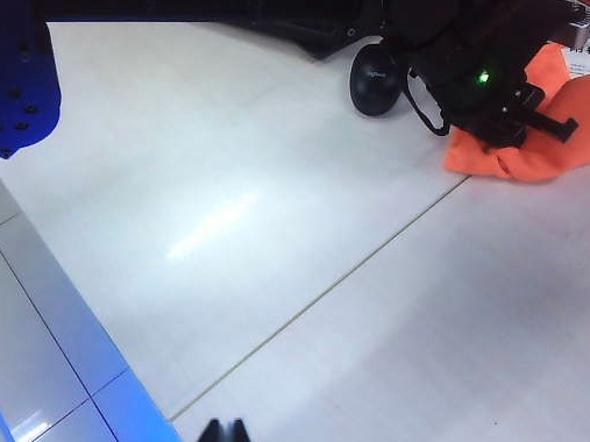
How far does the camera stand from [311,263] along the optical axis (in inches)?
19.10

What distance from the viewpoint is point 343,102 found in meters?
0.601

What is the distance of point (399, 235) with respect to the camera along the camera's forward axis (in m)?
0.497

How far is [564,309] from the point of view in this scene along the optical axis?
1.468 feet

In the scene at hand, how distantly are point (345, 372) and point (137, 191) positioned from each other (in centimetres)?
28.1

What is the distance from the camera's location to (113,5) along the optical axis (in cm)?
25.6

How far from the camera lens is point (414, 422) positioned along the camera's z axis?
0.404 meters

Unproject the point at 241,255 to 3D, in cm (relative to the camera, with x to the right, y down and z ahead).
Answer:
(-5.0, 3.2, 49.5)

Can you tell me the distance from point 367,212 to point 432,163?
90 millimetres

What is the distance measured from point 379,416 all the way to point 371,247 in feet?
0.496

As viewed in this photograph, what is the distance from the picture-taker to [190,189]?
0.543m

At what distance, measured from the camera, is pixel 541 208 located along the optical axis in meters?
0.505

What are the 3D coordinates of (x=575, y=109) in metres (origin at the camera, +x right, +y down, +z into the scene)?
(0.231, -0.092, 0.449)

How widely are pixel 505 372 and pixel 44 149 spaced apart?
51.5cm

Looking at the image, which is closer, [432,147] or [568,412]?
[568,412]

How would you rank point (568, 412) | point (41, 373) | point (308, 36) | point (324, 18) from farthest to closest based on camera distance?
point (41, 373), point (308, 36), point (568, 412), point (324, 18)

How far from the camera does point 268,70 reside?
2.099 feet

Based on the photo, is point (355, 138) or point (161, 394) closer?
point (161, 394)

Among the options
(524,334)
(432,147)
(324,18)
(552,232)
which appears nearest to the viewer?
(324,18)

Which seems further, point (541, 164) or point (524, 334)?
point (541, 164)

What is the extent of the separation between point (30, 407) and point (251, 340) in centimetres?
103.0

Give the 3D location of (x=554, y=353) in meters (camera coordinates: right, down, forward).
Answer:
(0.204, 0.104, 0.428)

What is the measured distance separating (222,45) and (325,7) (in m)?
0.376
